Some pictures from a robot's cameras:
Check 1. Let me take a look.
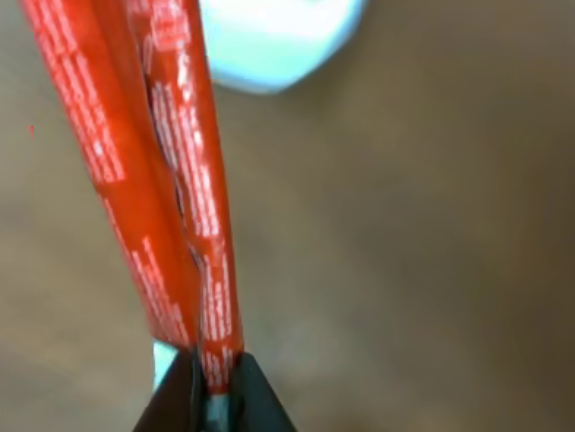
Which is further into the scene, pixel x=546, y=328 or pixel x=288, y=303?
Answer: Pixel x=546, y=328
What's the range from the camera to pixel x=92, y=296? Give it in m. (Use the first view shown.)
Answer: Roughly 0.221 meters
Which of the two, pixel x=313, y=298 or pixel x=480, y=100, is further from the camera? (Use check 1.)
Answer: Pixel x=480, y=100
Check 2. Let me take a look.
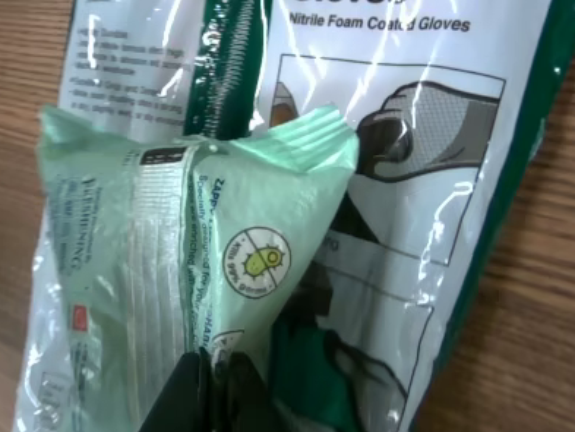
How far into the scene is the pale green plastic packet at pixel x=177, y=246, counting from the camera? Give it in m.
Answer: Roughly 0.095 meters
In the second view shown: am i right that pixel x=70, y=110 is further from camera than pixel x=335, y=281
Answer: Yes
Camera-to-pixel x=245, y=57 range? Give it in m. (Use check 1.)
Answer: Roughly 0.231 meters
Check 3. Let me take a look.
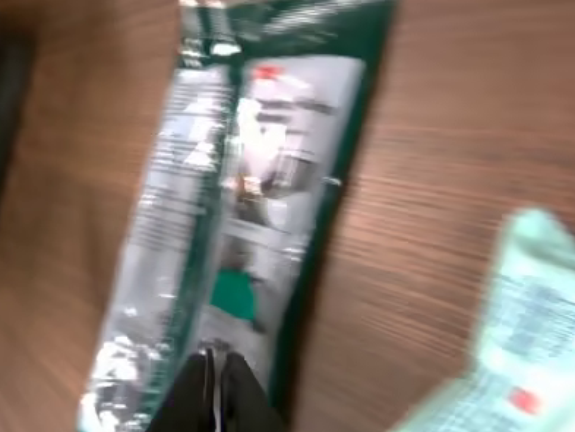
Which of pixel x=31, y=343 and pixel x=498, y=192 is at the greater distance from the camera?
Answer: Pixel x=31, y=343
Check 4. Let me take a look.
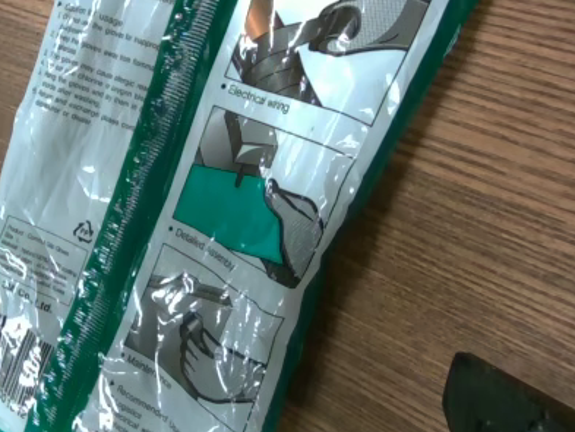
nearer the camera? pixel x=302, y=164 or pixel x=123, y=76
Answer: Pixel x=302, y=164
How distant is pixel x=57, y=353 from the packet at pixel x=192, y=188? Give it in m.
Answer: Roughly 0.079 meters
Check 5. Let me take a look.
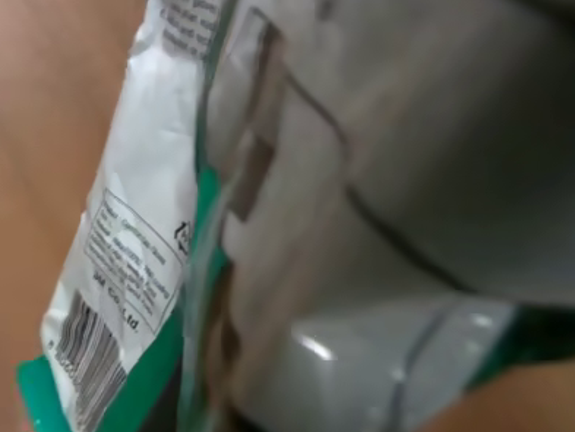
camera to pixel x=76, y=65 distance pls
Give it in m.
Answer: Roughly 0.296 meters
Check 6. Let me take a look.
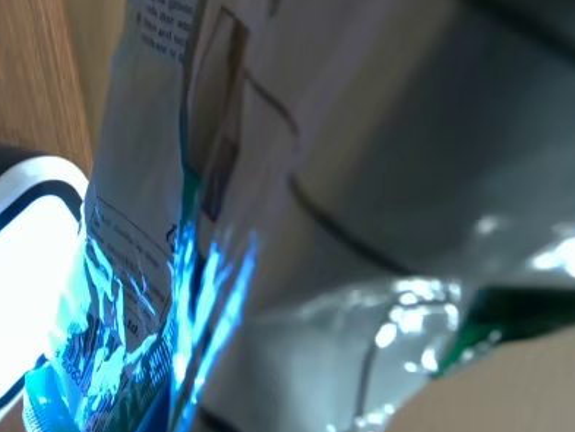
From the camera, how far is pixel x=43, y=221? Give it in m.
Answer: Roughly 0.165 meters
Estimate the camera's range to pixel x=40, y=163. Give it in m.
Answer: Roughly 0.157 meters
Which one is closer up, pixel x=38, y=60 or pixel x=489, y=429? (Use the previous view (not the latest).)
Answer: Pixel x=38, y=60
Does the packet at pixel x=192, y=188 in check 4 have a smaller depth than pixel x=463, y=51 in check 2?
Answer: No
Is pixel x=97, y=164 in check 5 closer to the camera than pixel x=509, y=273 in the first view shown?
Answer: Yes
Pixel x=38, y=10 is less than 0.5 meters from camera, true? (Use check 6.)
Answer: Yes
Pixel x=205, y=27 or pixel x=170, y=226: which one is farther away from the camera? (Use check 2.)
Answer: Pixel x=205, y=27
